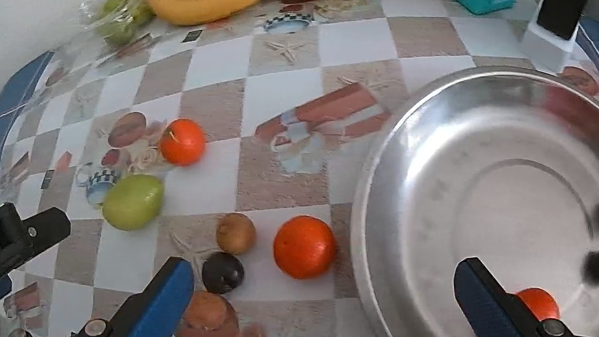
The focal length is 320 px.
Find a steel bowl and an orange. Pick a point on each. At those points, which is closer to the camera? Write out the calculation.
Steel bowl: pixel (497, 166), depth ≈ 20.0 cm
Orange: pixel (304, 240), depth ≈ 16.8 cm
Depths: 16.8 < 20.0
Closer to the camera: orange
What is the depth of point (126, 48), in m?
0.35
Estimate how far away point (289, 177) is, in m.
0.22
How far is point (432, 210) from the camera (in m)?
0.19
